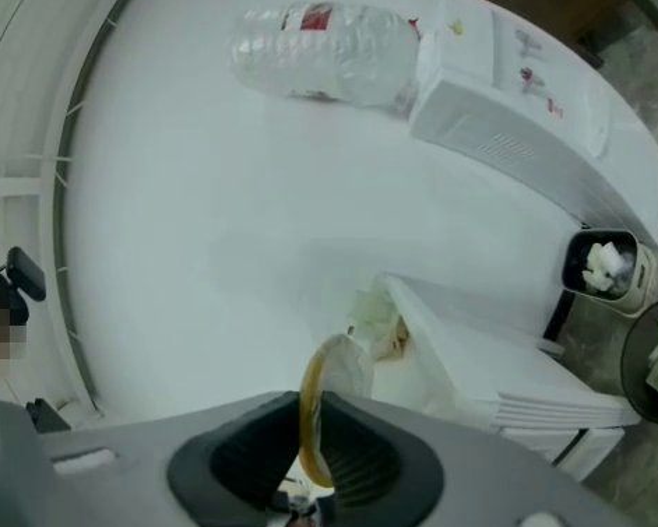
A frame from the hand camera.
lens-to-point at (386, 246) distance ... 601 mm
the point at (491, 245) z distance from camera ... 567 mm
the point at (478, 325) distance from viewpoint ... 579 mm
